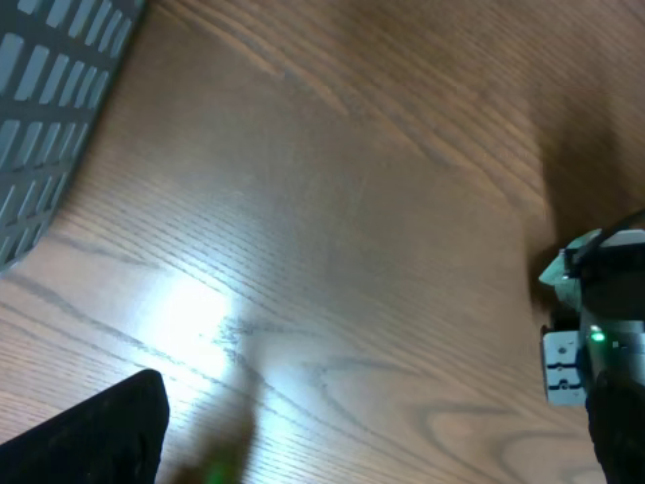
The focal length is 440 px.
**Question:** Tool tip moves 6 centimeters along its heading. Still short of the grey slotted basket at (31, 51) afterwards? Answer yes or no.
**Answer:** yes

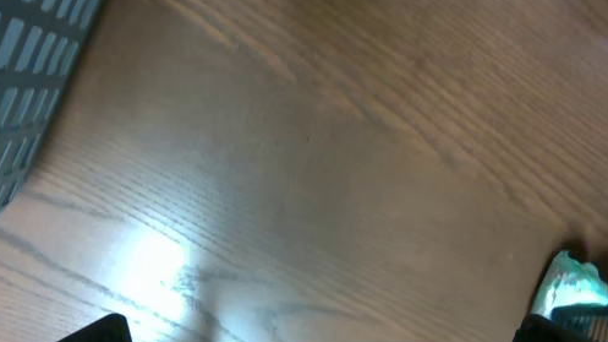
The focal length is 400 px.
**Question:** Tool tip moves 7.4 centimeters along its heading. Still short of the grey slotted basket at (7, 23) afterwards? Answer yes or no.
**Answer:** yes

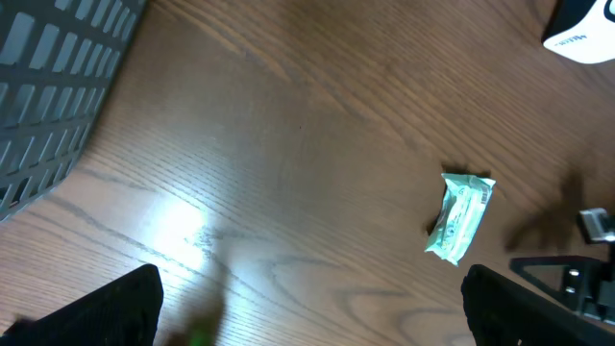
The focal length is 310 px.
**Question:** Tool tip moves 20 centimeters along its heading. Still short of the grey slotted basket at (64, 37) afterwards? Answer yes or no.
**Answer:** no

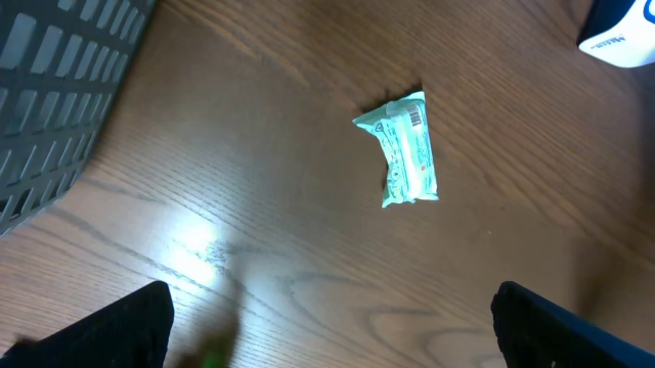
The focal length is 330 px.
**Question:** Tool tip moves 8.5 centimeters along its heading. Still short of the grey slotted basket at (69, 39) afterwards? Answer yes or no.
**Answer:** yes

